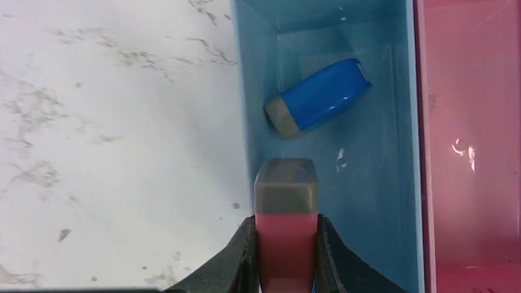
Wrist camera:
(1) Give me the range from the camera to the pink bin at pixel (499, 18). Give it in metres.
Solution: 0.21 m
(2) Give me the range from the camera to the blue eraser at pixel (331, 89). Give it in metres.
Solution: 0.17 m
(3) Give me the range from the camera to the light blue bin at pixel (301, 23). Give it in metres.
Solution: 0.20 m
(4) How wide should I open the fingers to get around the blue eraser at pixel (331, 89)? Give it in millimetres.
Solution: 23 mm
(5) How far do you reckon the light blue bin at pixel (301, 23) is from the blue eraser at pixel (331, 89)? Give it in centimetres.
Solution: 5 cm
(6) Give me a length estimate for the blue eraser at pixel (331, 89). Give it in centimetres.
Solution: 5 cm
